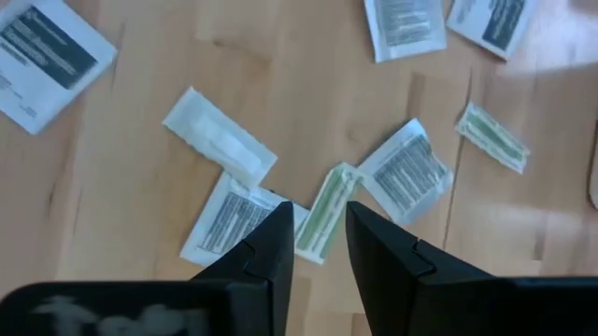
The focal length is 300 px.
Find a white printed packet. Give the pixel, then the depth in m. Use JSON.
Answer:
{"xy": [232, 222], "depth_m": 0.168}

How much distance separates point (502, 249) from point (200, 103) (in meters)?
0.22

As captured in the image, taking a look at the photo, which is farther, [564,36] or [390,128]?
[564,36]

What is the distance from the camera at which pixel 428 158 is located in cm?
19.2

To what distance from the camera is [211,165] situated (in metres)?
0.17

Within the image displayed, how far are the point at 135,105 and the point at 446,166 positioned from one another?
0.608 feet

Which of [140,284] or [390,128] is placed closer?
[140,284]

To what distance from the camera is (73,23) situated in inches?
5.74

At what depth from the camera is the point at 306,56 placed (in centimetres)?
17.5

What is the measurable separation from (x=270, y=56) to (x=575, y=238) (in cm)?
26.1

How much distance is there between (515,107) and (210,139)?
8.12 inches

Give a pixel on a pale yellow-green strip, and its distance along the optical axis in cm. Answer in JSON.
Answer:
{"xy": [326, 212], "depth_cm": 18.1}

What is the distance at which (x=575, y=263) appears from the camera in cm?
22.9

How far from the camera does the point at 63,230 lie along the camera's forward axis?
150 millimetres

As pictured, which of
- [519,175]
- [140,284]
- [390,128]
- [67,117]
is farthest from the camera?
[519,175]

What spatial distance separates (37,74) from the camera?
14.3cm

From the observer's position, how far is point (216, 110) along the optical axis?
164 millimetres

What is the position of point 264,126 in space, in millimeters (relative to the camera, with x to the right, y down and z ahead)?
(-18, -22, 171)

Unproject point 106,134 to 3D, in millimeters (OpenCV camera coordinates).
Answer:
(-96, -16, 152)

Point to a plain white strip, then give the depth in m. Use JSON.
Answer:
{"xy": [221, 143], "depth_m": 0.165}
